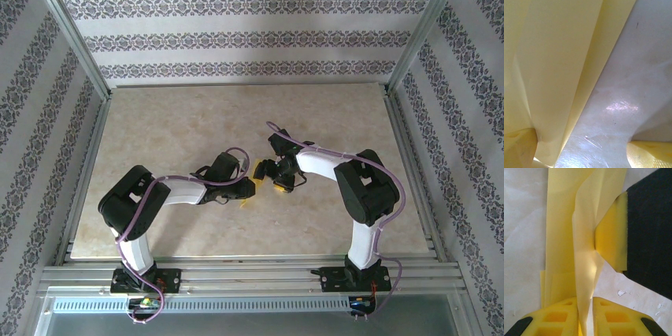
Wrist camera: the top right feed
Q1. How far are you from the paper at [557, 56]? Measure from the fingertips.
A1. Approximately 5.6 cm.

